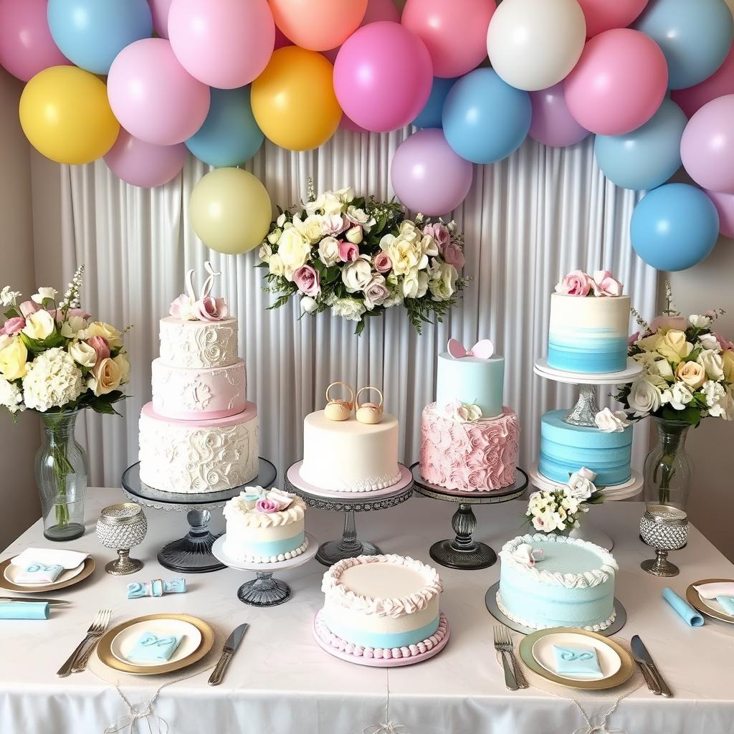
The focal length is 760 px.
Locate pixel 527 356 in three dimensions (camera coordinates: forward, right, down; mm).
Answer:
(2652, 564, -36)

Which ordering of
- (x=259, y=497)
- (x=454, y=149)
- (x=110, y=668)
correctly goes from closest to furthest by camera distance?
(x=110, y=668) → (x=259, y=497) → (x=454, y=149)

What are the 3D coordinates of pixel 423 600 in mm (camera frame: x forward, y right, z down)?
(1631, 123, 503)

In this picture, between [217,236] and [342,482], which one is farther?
[217,236]

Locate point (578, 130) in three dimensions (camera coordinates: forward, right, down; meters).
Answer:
(2.32, 0.65, -0.73)

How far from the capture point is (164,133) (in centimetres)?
212

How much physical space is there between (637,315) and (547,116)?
66 cm

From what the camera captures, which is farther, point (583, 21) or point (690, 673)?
point (583, 21)

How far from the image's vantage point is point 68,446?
224 centimetres

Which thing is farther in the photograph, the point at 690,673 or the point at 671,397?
the point at 671,397

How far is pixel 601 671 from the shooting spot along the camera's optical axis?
156 cm

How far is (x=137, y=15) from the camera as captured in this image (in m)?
2.14

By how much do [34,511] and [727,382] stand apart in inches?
93.6

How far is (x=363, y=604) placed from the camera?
5.30 feet

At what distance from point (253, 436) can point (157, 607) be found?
0.53 meters

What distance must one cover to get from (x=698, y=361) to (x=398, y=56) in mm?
1181

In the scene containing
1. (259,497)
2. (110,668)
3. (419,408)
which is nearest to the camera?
(110,668)

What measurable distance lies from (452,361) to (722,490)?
4.35 ft

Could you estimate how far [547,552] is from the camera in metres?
1.88

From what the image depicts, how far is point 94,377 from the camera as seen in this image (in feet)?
7.06

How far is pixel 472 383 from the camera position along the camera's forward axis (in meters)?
2.06

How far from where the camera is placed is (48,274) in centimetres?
270

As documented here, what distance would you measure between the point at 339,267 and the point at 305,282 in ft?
0.36
